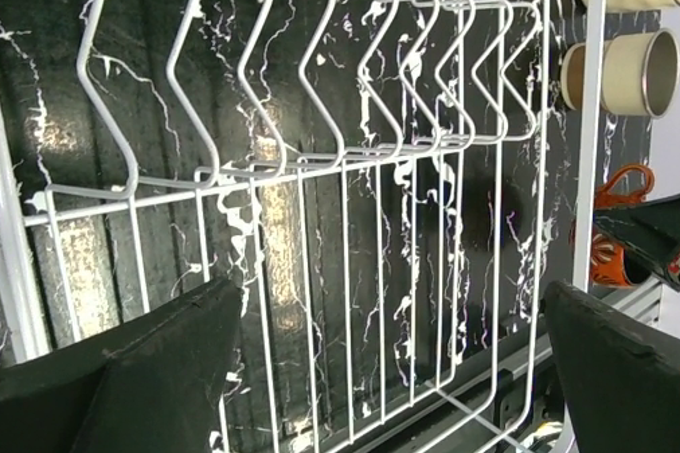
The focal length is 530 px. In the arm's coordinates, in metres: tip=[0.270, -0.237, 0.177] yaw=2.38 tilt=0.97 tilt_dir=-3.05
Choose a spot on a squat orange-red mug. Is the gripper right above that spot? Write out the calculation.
Squat orange-red mug: at (612, 268)
Where the gripper would land: (170, 208)
Error right in the image ~ 0.326 m
Error up in the image ~ -0.076 m
Image right, in the arm's axes = (cos(yaw), sin(yaw)) = (cos(2.38), sin(2.38)) = (-0.724, 0.690)
Image up, in the arm's axes = (-sin(yaw), cos(yaw)) = (-0.690, -0.724)
Move = error right * image right + error up * image up = 0.326 * (-0.724, 0.690) + (-0.076) * (-0.690, -0.724) = (-0.184, 0.280) m
Goal = tip + move = (0.270, -0.237) + (-0.184, 0.280) = (0.086, 0.043) m
Distance to move = sqrt((-0.184)**2 + 0.280**2) = 0.335 m
Lined up (within 0.02 m)? 0.335 >= 0.02, so no
